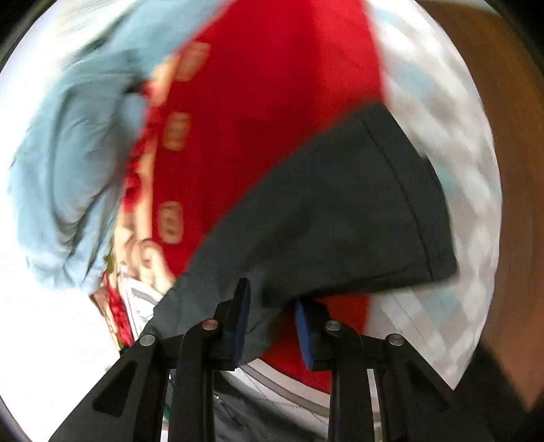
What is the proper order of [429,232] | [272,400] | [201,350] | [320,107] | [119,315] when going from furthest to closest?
[119,315], [272,400], [320,107], [429,232], [201,350]

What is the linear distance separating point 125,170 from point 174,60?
258 millimetres

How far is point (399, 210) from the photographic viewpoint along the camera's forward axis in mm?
98

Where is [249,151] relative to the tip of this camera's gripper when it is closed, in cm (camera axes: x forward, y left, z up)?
(5.3, 2.3, 10.5)

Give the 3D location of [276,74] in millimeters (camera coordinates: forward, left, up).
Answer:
(154, -3, 139)

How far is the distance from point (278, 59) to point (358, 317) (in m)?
0.230

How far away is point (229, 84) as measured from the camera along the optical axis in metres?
0.190

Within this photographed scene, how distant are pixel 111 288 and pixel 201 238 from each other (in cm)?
70.3

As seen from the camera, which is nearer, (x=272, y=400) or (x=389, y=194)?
(x=389, y=194)

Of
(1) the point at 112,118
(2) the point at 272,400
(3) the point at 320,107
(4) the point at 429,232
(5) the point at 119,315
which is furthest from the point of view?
(5) the point at 119,315

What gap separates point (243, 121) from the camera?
183 millimetres

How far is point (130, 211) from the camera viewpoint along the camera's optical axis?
0.380 m

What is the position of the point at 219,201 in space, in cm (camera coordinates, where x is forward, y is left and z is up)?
(21.0, 5.5, 2.6)

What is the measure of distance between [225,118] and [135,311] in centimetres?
54.3

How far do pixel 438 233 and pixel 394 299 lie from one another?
56mm

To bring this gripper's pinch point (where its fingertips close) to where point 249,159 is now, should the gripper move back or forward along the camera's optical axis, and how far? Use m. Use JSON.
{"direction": "forward", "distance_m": 0.054}

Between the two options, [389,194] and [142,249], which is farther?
[142,249]

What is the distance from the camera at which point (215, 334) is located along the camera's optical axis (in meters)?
0.072

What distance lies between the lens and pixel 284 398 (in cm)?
18.3

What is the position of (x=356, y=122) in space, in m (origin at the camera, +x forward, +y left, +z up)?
(0.110, -0.051, 0.064)

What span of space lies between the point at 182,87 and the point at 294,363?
1.280ft

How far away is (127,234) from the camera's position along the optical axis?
1.327ft

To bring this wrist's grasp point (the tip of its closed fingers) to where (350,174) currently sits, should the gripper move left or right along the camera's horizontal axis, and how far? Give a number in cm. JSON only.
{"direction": "right", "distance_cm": 4.4}

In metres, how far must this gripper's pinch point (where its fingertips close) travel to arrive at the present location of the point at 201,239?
0.138

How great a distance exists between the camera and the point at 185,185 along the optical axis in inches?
9.66

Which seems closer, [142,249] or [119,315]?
[142,249]

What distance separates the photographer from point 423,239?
9.1cm
